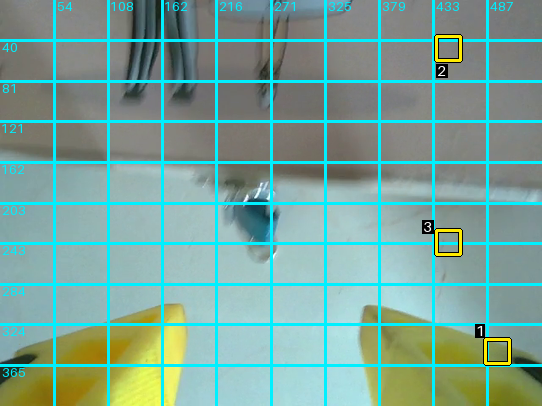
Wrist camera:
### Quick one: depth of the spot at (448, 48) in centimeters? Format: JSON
{"answer_cm": 8.2}

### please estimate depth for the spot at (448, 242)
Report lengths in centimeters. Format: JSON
{"answer_cm": 16.2}

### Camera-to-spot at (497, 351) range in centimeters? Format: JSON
{"answer_cm": 6.8}

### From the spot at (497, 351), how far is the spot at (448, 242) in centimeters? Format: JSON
{"answer_cm": 10.3}

